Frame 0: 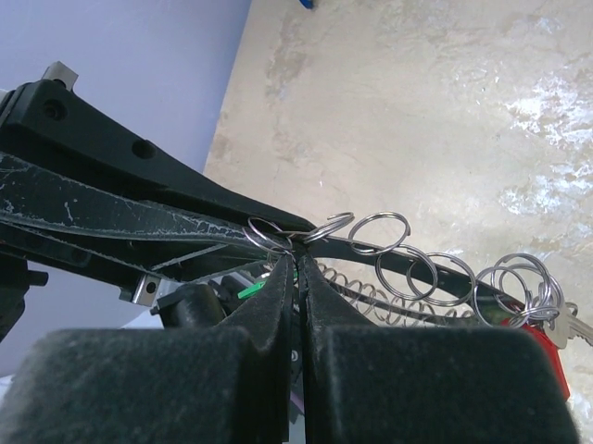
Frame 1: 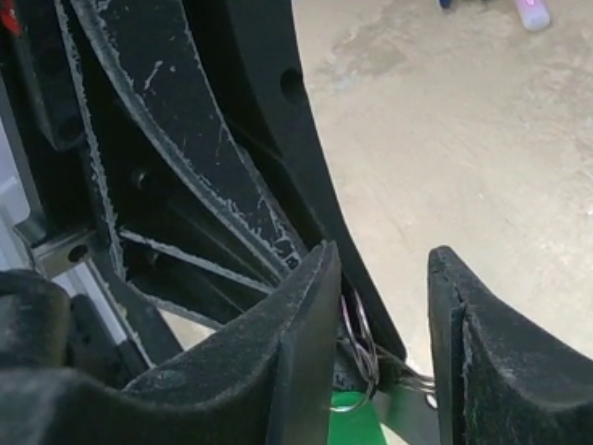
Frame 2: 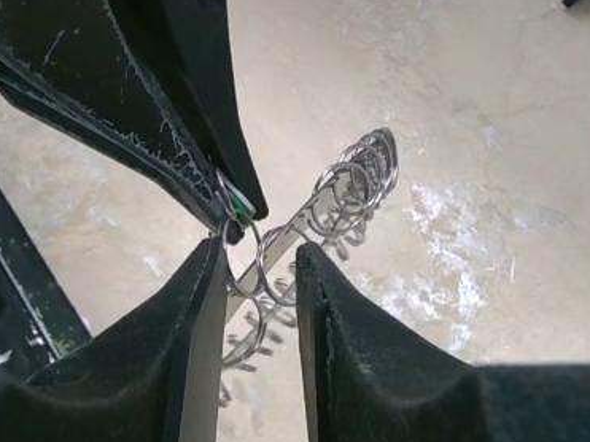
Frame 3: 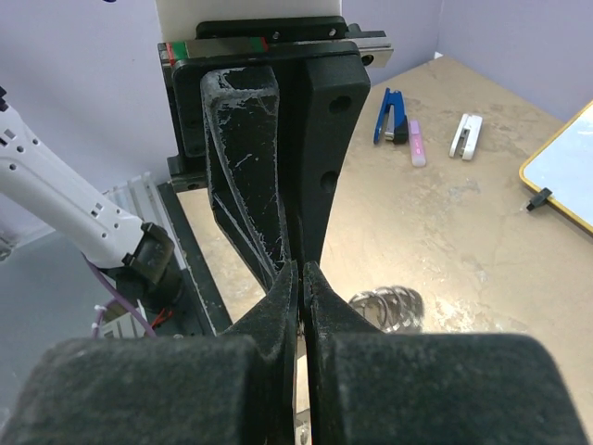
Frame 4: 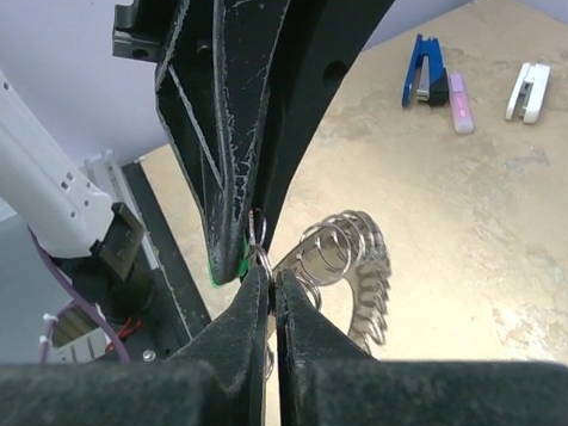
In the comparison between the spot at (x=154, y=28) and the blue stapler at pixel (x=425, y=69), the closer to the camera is the spot at (x=154, y=28).
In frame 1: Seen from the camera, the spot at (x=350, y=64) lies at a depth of 62 centimetres.
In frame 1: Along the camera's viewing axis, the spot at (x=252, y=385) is 7 centimetres out.
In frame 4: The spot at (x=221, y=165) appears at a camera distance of 16 centimetres.
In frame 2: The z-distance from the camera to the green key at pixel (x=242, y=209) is 17 centimetres.
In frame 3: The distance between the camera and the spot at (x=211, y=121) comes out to 11 centimetres.
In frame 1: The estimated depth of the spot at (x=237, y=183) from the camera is 15 centimetres.
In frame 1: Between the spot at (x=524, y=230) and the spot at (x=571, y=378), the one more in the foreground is the spot at (x=571, y=378).
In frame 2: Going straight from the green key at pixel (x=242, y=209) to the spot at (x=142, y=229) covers 35 centimetres.
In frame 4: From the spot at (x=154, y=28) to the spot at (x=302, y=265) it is 10 centimetres.
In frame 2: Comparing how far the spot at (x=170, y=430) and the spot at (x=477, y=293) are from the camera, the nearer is the spot at (x=170, y=430).
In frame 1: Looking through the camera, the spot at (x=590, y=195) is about 45 centimetres away.
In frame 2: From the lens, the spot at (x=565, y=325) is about 46 centimetres away.
